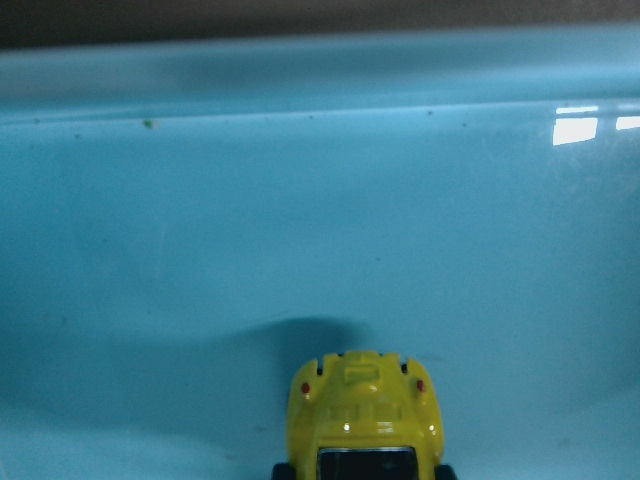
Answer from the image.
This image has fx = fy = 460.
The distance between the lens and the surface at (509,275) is 15.7 cm.
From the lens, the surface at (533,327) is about 16.3 cm away.
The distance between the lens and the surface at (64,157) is 14.8 cm.
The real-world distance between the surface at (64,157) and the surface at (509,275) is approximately 15.1 cm.
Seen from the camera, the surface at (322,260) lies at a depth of 15.5 cm.
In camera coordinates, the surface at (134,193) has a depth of 15.1 cm.
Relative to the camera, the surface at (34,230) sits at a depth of 15.5 cm.
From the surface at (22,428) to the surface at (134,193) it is 10.8 cm.
